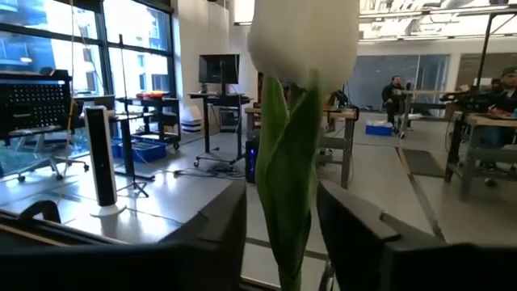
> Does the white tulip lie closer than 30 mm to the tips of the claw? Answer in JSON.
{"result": false}
